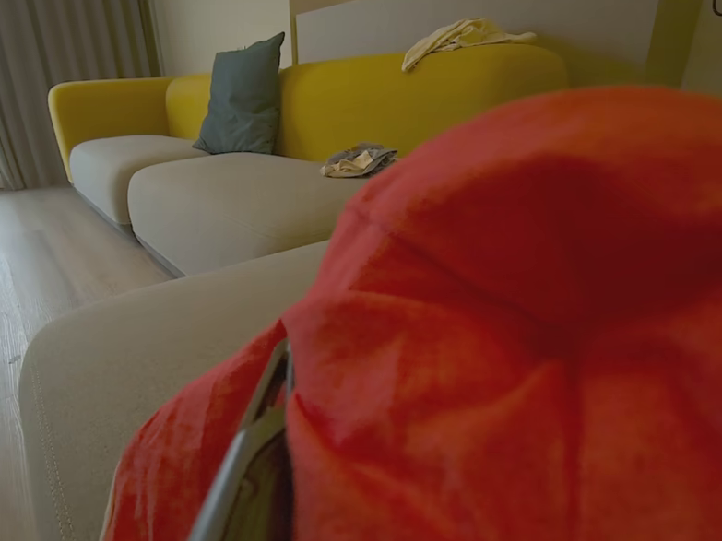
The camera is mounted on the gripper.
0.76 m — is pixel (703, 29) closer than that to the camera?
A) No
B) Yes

A

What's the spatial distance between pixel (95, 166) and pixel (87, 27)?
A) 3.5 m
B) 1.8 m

B

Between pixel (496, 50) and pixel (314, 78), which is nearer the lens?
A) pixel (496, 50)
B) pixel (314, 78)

A

